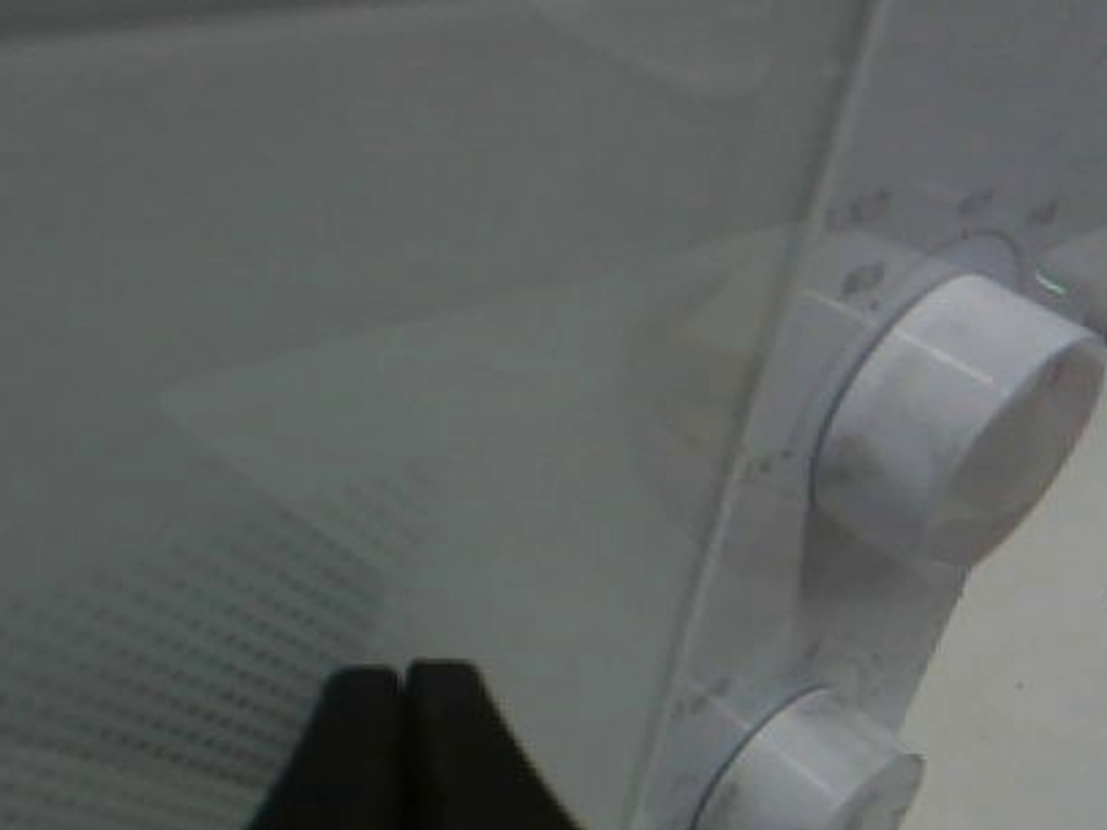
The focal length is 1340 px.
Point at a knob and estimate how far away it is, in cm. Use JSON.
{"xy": [964, 409], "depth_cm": 15.7}
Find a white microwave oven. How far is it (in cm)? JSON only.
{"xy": [99, 319], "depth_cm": 8.8}
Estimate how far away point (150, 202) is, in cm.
8.6
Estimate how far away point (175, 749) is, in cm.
11.4
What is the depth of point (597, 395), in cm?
12.8
